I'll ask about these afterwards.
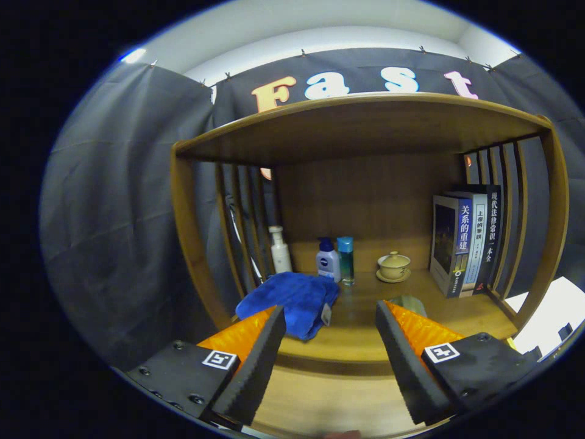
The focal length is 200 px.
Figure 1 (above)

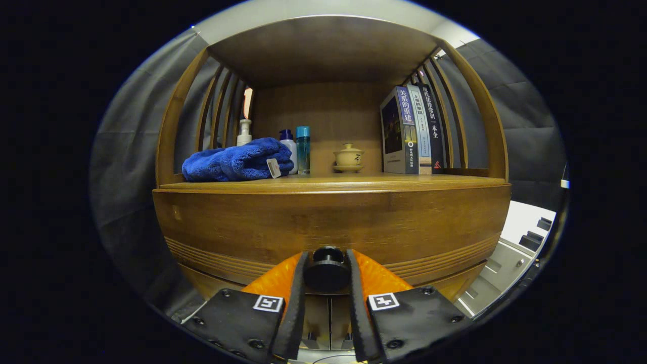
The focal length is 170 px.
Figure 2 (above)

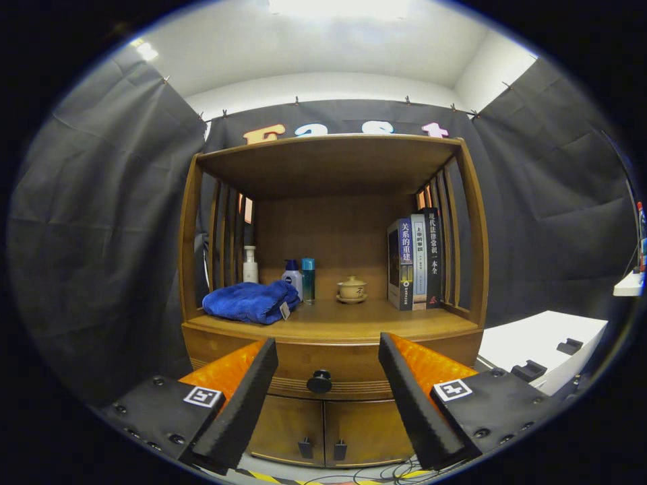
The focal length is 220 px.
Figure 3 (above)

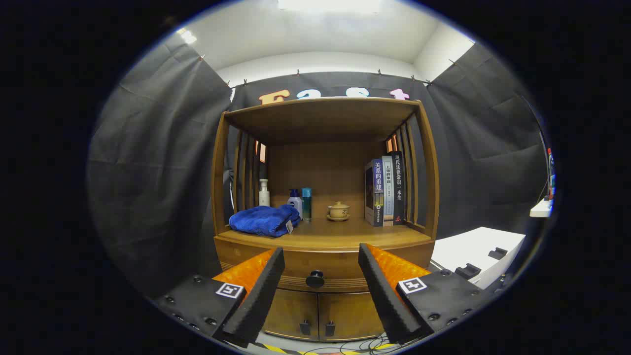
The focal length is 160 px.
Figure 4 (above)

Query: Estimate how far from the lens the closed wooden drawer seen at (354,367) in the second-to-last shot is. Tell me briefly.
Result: It's about 30.0 cm away.
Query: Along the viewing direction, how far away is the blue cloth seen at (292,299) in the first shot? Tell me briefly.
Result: Approximately 35.8 cm.
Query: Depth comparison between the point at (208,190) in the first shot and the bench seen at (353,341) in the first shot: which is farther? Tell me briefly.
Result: the point at (208,190) in the first shot
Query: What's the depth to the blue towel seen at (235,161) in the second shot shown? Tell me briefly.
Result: Looks like 18.8 cm.
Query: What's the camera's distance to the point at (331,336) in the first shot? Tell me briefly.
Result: Looks like 29.5 cm.
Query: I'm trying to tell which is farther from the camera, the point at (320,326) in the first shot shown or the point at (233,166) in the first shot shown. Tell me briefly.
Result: The point at (233,166) in the first shot shown is deeper.
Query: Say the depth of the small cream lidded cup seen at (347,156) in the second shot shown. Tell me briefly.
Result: Its depth is about 42.0 cm.
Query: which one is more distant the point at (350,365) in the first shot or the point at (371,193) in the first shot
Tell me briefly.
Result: Farther: the point at (371,193) in the first shot
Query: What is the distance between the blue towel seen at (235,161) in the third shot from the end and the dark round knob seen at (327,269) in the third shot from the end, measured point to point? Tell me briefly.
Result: About 18.0 cm apart.
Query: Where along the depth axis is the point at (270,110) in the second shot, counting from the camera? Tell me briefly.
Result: Maybe 50.4 cm.
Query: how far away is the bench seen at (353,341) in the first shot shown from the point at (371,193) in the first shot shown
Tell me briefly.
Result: Straight line: 42.4 cm.
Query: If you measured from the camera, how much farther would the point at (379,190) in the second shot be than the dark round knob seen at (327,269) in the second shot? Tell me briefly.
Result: Something like 3.4 cm.
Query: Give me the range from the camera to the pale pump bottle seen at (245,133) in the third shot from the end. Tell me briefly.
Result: Estimated at 41.4 cm.
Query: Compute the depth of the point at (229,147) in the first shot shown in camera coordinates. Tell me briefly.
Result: Maybe 31.2 cm.
